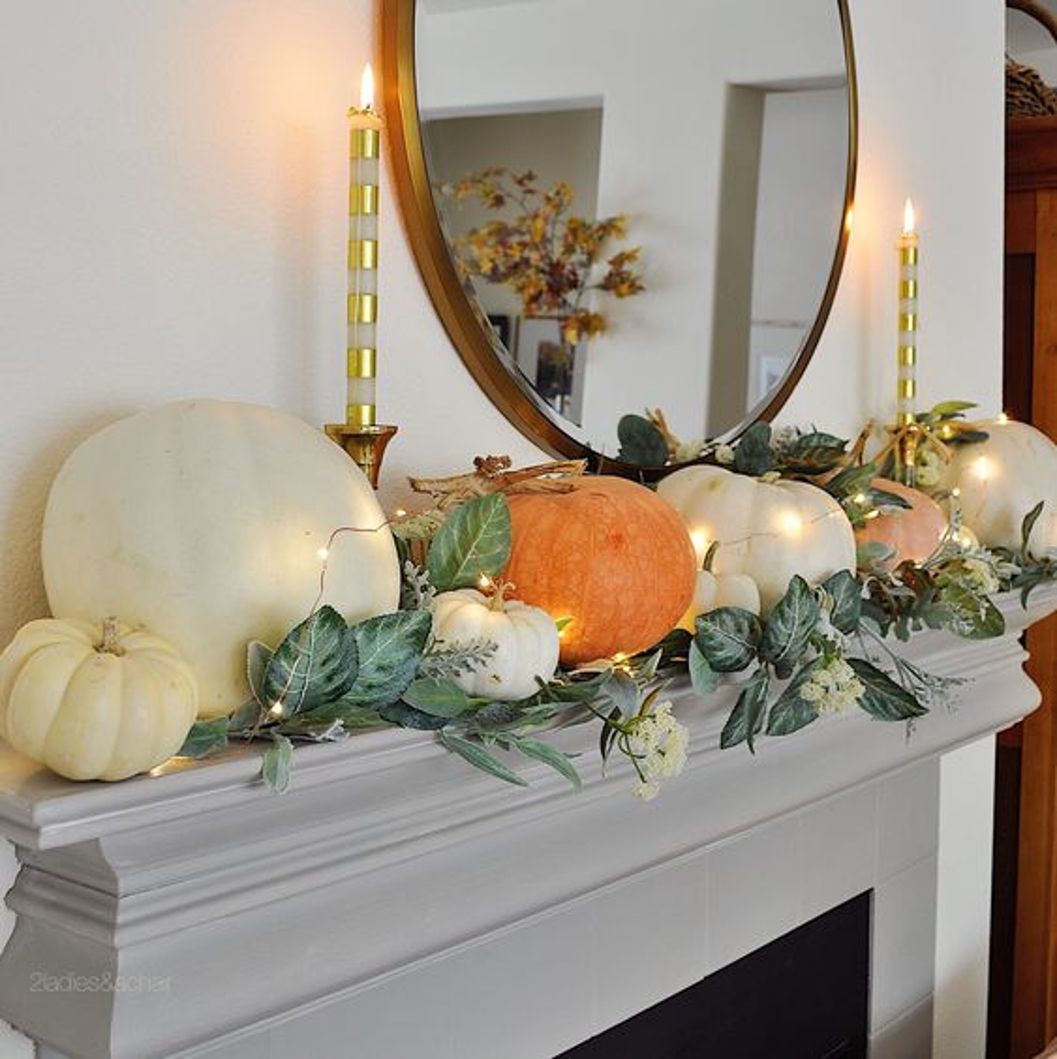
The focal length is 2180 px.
The photo places the large white pumpkin at (213, 532) at a depth of 4.9 ft.
The distance from the spot at pixel (811, 554) to the tall candlestick at (363, 295) is 1.6 ft.
As the crow flies, the orange pumpkin at (601, 564) to the brass candlestick at (363, 445) is 0.7 ft.
Measured point to point, the large white pumpkin at (213, 532) and the spot at pixel (128, 654) are 0.4 ft apart.
Measured from the camera, the brass candlestick at (363, 445) is 5.6 ft away.
